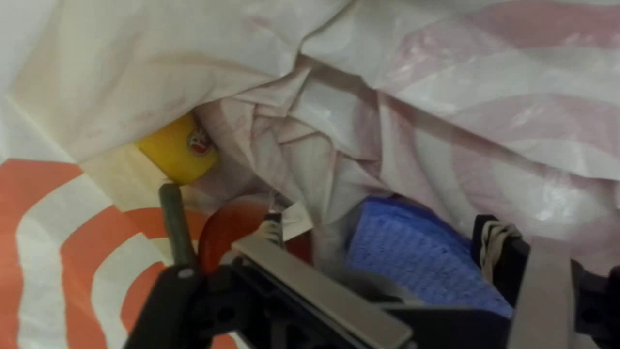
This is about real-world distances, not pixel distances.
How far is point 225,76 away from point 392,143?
101mm

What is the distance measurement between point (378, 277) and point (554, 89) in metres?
0.165

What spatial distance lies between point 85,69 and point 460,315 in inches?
7.68

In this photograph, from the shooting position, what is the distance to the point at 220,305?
0.351 feet

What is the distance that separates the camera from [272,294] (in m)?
0.094

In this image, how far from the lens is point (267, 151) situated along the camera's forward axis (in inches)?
9.42

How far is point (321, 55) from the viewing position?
0.176 metres

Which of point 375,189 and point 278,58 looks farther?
point 375,189

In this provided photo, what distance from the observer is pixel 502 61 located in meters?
0.162

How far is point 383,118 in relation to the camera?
200 mm

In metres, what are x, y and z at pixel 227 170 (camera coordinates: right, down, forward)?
(-0.062, -0.004, 0.265)

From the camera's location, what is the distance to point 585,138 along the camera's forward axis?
16.5 cm

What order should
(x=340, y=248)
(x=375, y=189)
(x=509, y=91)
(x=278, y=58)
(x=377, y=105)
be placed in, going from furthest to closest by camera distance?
(x=340, y=248) > (x=375, y=189) > (x=377, y=105) > (x=278, y=58) > (x=509, y=91)

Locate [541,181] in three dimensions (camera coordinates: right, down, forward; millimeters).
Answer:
(119, 3, 185)

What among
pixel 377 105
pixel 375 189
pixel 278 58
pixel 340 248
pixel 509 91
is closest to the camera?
pixel 509 91

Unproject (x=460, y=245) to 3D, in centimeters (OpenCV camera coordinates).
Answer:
(9.1, 4.2, 21.7)

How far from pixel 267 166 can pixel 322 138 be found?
1.74 inches

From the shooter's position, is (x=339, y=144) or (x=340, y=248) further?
(x=340, y=248)

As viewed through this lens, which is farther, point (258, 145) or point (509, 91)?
point (258, 145)

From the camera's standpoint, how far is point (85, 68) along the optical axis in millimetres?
177

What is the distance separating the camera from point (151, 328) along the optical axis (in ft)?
0.261

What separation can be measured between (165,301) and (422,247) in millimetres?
171

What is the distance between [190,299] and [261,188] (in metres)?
0.173
